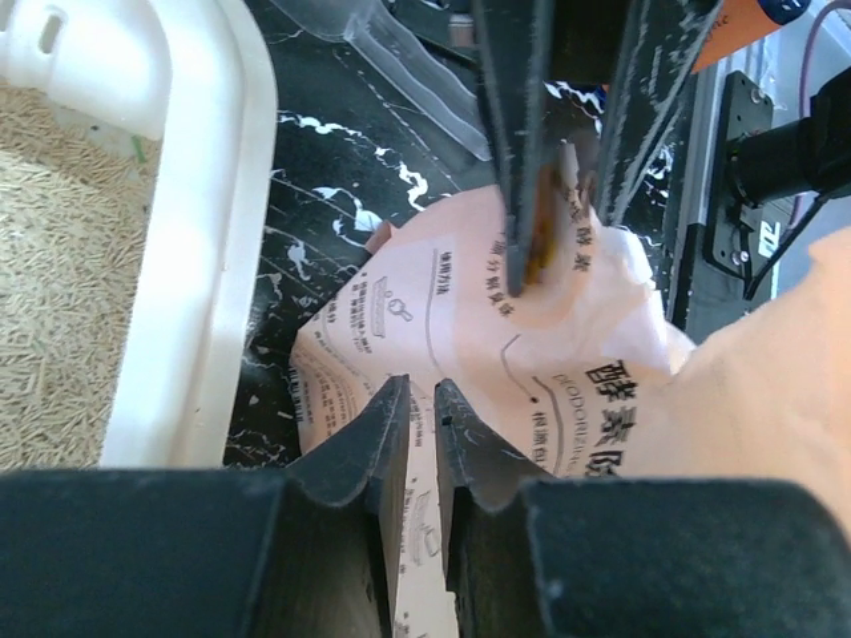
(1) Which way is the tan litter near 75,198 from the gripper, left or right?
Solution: left
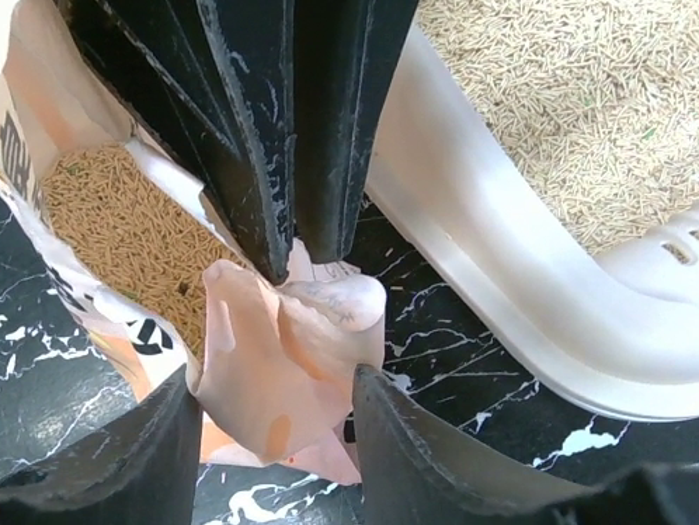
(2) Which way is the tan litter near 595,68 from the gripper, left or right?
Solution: right
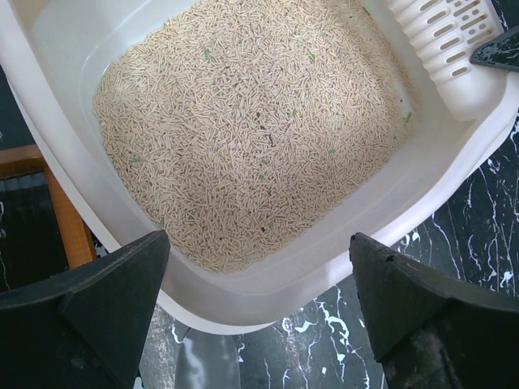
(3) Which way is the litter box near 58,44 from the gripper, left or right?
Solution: left
